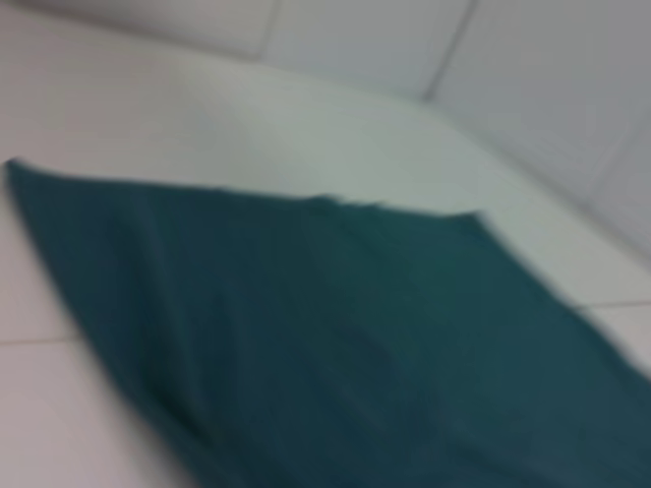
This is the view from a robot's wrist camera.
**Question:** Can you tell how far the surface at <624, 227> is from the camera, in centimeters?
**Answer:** 92.2 centimeters

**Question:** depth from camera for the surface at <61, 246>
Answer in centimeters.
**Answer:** 41.6 centimeters

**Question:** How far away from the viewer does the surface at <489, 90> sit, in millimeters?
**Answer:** 1109 millimeters

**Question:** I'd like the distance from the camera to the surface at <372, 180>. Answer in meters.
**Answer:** 0.752 meters

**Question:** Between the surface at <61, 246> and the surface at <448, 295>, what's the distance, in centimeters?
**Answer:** 33.4 centimeters

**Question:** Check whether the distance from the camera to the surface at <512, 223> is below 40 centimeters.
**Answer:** Nope

